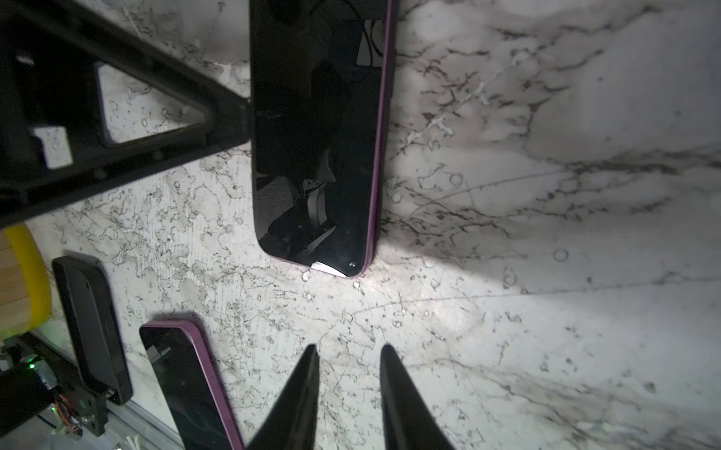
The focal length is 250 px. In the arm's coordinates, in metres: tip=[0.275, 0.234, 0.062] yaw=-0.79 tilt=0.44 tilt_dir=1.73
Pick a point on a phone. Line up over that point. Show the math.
Phone: at (321, 44)
Where the gripper would land: (380, 291)
Offset right in the picture ≈ -0.027 m
Offset up in the picture ≈ 0.117 m
Picture right, in the arm's axes = (cos(yaw), sin(yaw)) = (cos(-0.79), sin(-0.79)) = (0.704, -0.710)
Picture up, in the arm's axes = (-sin(yaw), cos(yaw)) = (0.710, 0.704)
Move = offset right × picture right + offset up × picture up = -0.027 × (0.704, -0.710) + 0.117 × (0.710, 0.704) = (0.064, 0.102) m
Target = tip + move = (0.275, 0.234) + (0.064, 0.102) = (0.339, 0.336) m
Distance to move = √(0.064² + 0.102²) = 0.120 m
Lined up before moving (within 0.02 m)? 0.120 ≥ 0.02, so no
